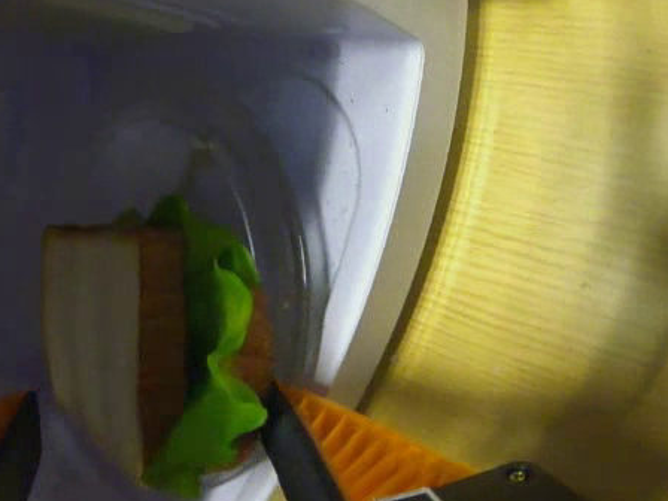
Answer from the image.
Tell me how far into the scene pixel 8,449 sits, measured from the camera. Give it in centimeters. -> 9.4 centimeters
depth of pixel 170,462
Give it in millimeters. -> 123 millimeters
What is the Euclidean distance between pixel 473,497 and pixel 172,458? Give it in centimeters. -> 8.5 centimeters
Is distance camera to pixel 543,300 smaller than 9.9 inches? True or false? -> True
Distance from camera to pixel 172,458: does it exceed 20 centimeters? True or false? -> False
